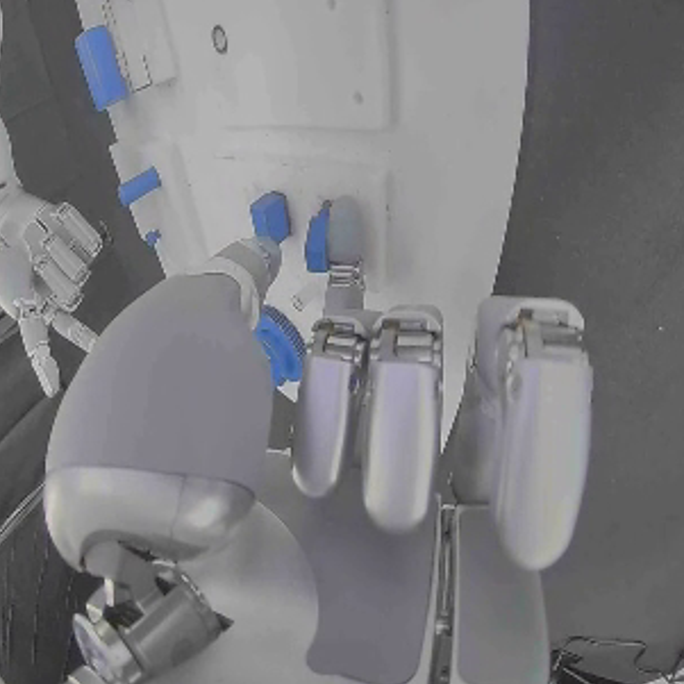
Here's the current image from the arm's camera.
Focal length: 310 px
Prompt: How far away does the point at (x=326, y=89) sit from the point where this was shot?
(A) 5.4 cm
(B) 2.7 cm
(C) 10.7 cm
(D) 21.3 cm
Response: C

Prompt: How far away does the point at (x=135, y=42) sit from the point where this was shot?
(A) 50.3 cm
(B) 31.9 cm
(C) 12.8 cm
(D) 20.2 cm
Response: C

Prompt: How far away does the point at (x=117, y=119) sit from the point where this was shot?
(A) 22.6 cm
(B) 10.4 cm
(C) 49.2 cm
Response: A

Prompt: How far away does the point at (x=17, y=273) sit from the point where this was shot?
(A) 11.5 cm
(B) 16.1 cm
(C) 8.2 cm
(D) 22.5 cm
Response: B

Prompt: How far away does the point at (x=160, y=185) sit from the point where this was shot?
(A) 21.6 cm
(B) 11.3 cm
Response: A

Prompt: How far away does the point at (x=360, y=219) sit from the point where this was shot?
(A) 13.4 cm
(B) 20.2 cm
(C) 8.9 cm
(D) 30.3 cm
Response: A

